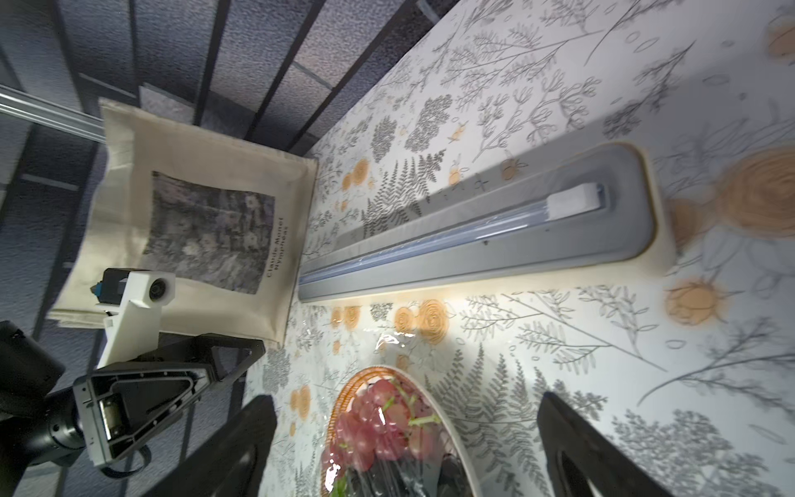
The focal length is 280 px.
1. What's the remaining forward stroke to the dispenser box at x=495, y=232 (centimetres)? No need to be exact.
9 cm more.
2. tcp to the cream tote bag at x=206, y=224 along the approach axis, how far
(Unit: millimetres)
320 mm along the approach axis.
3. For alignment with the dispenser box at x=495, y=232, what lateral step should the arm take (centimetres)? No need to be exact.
Around 5 cm right.
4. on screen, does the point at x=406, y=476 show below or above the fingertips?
The point at x=406, y=476 appears below the fingertips in the shot.
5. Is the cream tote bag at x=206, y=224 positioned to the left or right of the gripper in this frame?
It's left for the cream tote bag at x=206, y=224.
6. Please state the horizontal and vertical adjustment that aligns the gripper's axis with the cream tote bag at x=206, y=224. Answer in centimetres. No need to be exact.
Shift 29 cm left and 6 cm down.
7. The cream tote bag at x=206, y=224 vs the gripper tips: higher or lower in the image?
In the image, the cream tote bag at x=206, y=224 appears higher than the gripper tips.
